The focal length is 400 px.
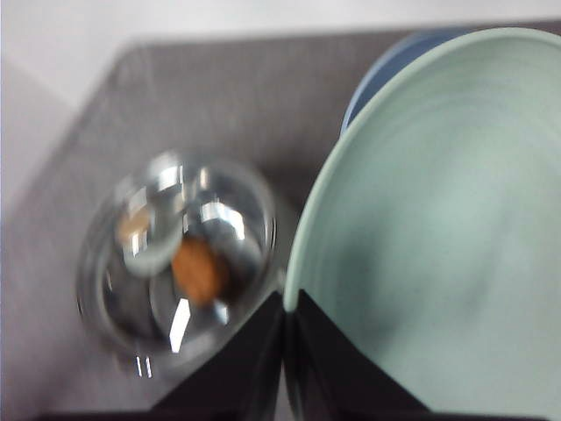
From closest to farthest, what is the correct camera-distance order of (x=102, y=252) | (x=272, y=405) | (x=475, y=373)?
(x=272, y=405) → (x=475, y=373) → (x=102, y=252)

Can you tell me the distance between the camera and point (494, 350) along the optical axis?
169 millimetres

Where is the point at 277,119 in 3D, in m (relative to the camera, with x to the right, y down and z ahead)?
(-0.017, -0.139, 0.613)

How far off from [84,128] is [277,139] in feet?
1.438

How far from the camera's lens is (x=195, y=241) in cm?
44.4

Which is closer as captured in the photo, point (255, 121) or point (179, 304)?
point (179, 304)

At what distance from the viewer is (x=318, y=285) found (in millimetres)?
133

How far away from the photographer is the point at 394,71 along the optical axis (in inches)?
14.21

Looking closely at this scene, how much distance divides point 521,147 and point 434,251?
57 millimetres

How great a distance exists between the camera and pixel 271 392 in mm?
93

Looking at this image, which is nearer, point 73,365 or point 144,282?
point 144,282

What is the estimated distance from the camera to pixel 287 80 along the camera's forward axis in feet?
2.108

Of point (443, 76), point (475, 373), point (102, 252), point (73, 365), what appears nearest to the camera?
point (443, 76)

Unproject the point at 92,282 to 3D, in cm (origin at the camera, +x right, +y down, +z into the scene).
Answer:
(-20.8, 7.8, 42.4)

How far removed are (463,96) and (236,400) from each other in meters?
0.133

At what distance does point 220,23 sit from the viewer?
75.3 centimetres

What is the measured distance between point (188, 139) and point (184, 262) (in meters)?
0.295

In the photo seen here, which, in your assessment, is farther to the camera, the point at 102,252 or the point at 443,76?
the point at 102,252

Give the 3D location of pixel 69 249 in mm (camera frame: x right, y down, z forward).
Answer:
(-357, 65, 651)

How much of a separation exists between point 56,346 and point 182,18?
2.039 ft

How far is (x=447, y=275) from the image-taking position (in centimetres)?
16.4

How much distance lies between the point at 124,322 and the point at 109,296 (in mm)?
39

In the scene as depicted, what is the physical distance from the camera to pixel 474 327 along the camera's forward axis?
0.169 metres
